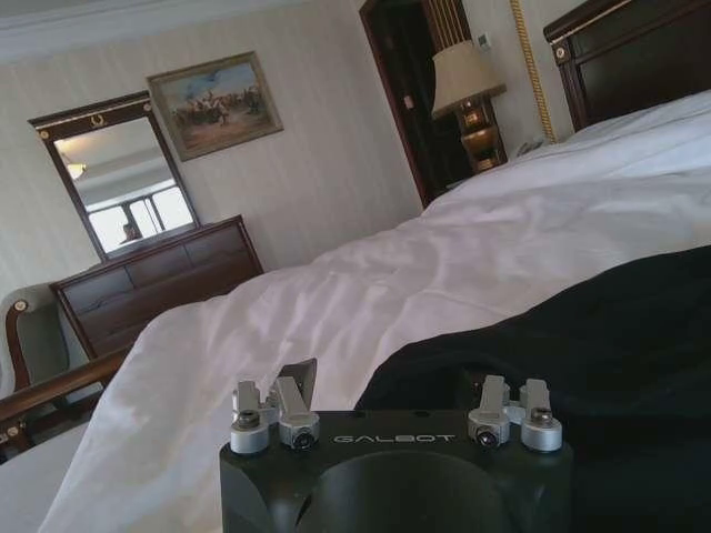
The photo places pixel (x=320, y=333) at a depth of 64 centimeters.
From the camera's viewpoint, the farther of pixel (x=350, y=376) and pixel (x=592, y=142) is pixel (x=592, y=142).
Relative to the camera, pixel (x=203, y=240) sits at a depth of 277 centimeters.
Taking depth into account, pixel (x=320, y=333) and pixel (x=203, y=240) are 234 centimeters apart.
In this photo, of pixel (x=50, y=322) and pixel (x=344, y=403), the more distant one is pixel (x=50, y=322).
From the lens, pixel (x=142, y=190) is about 304 centimeters away.
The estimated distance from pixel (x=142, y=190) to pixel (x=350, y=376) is 305 centimeters.
